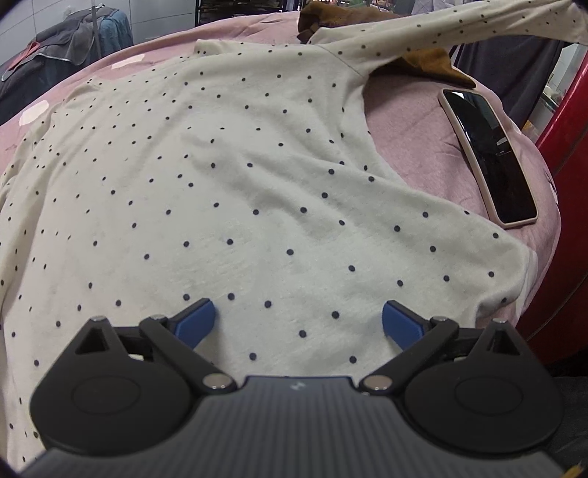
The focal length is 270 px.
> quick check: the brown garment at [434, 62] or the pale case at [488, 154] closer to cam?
The pale case
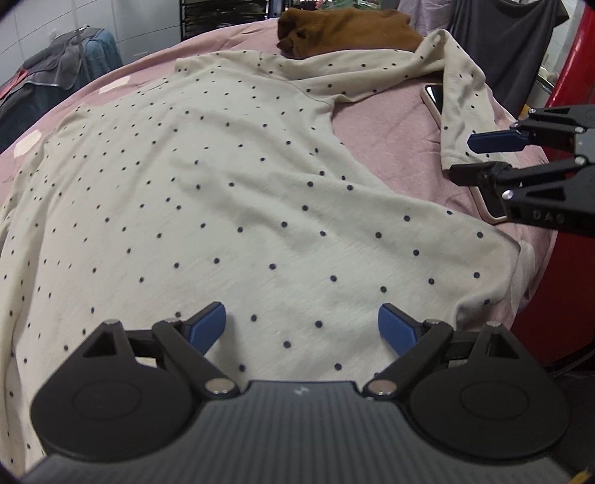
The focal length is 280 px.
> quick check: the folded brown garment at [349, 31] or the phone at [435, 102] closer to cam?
The phone
